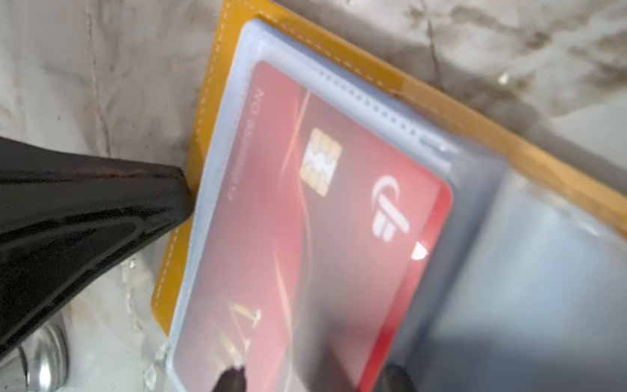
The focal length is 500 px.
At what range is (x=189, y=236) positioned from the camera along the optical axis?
152 millimetres

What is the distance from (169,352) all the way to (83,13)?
0.132 meters

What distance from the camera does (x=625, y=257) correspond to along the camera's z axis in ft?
0.247

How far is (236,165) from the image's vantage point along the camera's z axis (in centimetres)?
12.2

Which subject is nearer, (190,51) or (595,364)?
(595,364)

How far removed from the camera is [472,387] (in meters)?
0.095

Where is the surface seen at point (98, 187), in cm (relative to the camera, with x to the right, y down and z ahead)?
(-5.5, -0.3, 13.0)

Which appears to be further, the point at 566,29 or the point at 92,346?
the point at 92,346

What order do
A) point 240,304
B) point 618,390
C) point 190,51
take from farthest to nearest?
1. point 190,51
2. point 240,304
3. point 618,390

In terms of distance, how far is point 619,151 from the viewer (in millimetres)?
76

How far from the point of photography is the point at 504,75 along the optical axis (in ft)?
0.284

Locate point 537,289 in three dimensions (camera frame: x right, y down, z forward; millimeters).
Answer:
(36, 13, 85)

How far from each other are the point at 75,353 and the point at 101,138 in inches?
3.51

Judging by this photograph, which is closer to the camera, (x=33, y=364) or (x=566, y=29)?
(x=566, y=29)

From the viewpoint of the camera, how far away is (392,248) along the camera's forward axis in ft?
0.306

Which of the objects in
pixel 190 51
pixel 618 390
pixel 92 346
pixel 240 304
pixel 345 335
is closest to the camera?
pixel 618 390

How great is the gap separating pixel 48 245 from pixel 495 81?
0.125m

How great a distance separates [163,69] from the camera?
0.160m

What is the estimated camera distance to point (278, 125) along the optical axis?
111 millimetres

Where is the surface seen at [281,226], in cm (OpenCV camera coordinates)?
(-0.7, 0.5, 11.3)

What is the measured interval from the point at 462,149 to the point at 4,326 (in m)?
0.132

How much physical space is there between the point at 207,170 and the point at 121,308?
0.088 m
